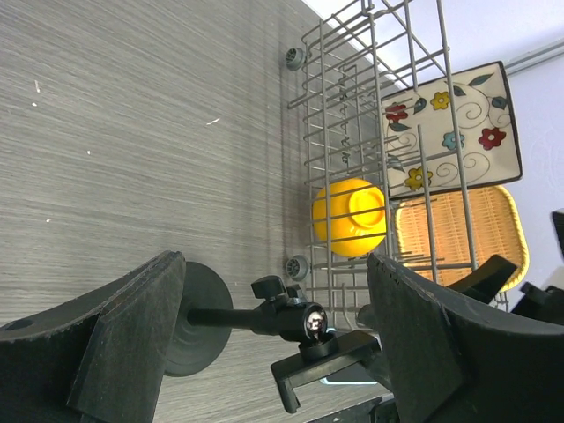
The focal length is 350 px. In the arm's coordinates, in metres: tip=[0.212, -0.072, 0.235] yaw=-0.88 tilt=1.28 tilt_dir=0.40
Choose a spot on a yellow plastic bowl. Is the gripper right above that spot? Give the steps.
Yellow plastic bowl: at (363, 200)
Going straight down, the gripper lands at: (94, 285)
Error right in the picture ≈ 0.270 m
Error up in the picture ≈ 0.117 m
Picture right, in the arm's axes = (cos(yaw), sin(yaw)) = (cos(-0.88), sin(-0.88)) = (0.637, -0.771)
Picture up, in the arm's axes = (-sin(yaw), cos(yaw)) = (0.771, 0.637)
Move = error right × picture right + error up × picture up = 0.270 × (0.637, -0.771) + 0.117 × (0.771, 0.637) = (0.262, -0.134) m
New position = tip + move = (0.212, -0.072) + (0.262, -0.134) = (0.474, -0.206) m
Length of the move = √(0.262² + (-0.134)²) = 0.294 m
Lined up (within 0.02 m)? 0.294 ≥ 0.02, so no
